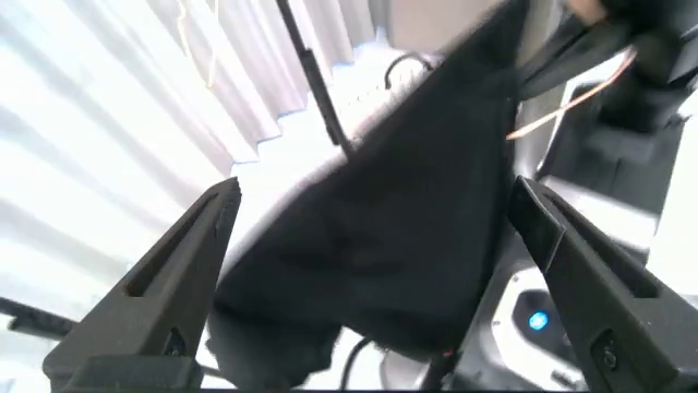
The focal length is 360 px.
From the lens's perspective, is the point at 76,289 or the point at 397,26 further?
the point at 397,26

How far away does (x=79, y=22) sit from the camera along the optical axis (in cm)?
102.9

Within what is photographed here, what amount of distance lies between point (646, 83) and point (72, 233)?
164.1cm

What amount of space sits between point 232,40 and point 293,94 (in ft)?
1.397

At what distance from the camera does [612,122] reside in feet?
1.614

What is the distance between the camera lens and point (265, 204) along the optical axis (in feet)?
5.036

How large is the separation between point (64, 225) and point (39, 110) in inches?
16.78

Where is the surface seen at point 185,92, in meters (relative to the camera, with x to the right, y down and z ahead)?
(-0.622, -0.422, 1.368)

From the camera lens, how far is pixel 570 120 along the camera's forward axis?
52.0 centimetres

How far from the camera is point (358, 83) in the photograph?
1832 mm

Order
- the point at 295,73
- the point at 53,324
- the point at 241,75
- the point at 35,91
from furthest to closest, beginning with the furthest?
the point at 295,73, the point at 241,75, the point at 35,91, the point at 53,324

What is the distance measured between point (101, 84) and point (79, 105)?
3.80 inches

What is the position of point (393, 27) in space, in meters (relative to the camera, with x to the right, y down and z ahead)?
(0.249, -0.912, 1.853)

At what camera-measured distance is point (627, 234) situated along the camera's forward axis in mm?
426

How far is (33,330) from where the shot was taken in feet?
1.798

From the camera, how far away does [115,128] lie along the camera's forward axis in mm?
1232

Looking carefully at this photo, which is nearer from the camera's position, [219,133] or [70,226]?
[70,226]

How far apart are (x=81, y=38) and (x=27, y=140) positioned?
13.72 inches

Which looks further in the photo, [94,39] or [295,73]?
[295,73]

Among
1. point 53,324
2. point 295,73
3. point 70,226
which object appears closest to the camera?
point 53,324

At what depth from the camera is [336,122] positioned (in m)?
0.947

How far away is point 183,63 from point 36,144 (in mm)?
528

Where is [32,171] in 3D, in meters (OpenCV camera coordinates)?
(-0.993, -0.093, 1.108)
